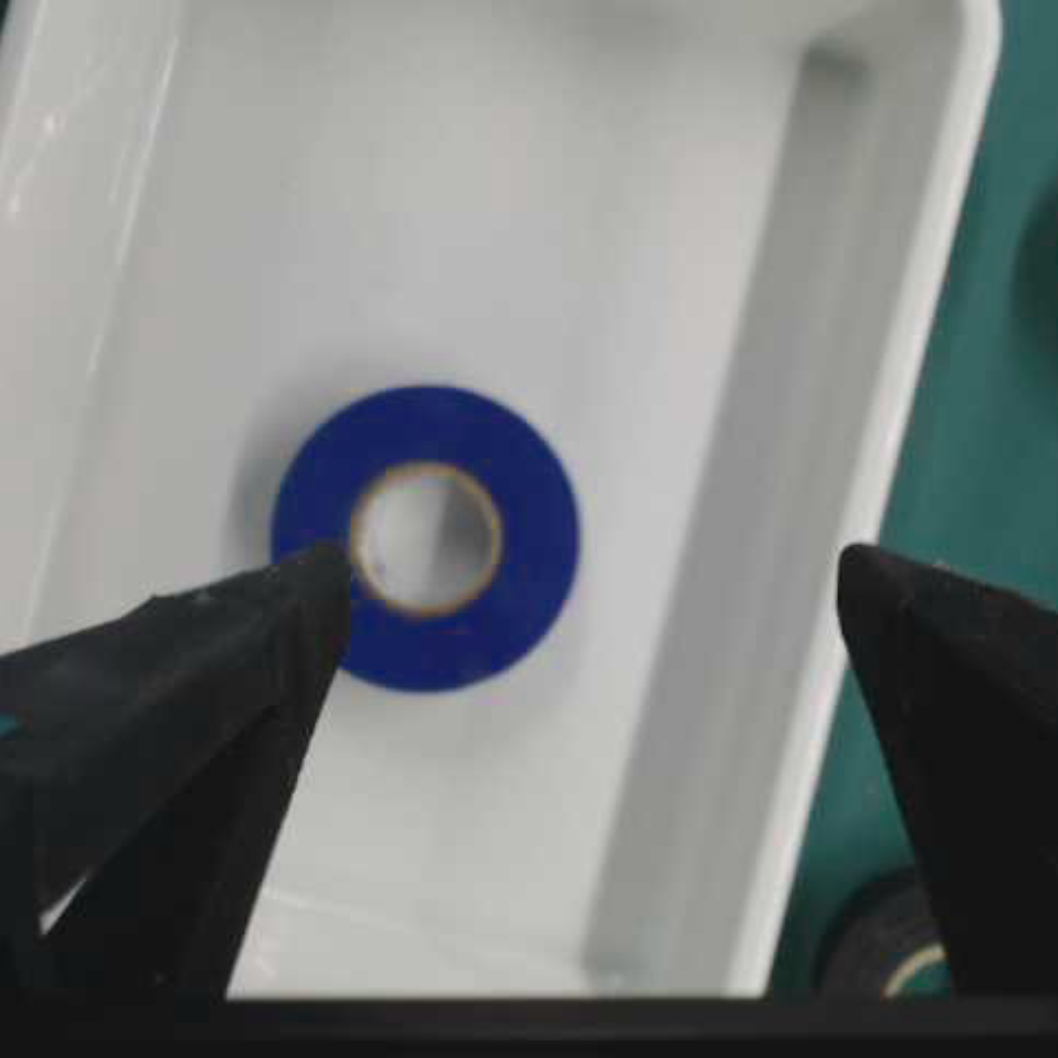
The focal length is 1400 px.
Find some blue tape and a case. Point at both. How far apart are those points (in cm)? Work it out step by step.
Blue tape: at (525, 558), depth ≈ 33.9 cm
Case: at (862, 441), depth ≈ 32.1 cm
Offset in the image plane ≈ 8.2 cm
Depth offset = 33.9 − 32.1 = 1.8 cm
Straight-line distance = √(offset in the image plane² + depth offset²) = √(8.2² + 1.8²) = 8.4 cm
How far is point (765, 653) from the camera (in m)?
0.340
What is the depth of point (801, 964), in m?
0.359
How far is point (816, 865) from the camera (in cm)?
36.0
